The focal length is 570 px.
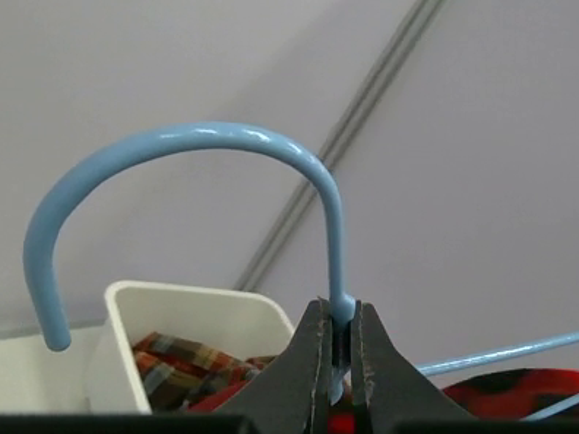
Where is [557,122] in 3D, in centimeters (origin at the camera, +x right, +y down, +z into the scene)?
(37.7, -13.4, 77.1)

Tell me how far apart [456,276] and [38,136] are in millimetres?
596

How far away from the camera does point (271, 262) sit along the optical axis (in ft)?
3.618

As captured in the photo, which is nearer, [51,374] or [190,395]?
[190,395]

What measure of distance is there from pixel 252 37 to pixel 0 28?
0.963ft

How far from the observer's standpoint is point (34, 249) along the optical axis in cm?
11.3

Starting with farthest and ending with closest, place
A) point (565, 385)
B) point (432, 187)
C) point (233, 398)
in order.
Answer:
1. point (432, 187)
2. point (565, 385)
3. point (233, 398)

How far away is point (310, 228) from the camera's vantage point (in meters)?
1.048

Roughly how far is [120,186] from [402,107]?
0.458 metres

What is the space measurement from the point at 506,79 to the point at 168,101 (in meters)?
0.482

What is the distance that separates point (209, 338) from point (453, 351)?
37.8 centimetres

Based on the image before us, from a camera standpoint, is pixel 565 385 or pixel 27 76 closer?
pixel 565 385

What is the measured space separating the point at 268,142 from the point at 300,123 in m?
0.825

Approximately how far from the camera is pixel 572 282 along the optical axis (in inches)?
29.41

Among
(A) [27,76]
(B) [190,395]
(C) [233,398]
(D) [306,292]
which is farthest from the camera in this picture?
(D) [306,292]

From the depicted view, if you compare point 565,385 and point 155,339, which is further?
point 155,339

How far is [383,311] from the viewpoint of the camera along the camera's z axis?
0.942 m

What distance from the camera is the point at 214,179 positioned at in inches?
34.93

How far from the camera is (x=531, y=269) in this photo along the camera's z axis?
30.88 inches

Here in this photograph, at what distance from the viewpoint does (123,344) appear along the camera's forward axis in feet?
2.182

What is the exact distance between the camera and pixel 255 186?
3.145 ft

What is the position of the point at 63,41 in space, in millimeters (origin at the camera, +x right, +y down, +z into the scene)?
(-226, -177, 610)

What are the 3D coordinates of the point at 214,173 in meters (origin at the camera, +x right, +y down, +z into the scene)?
(-0.111, -0.065, 0.877)
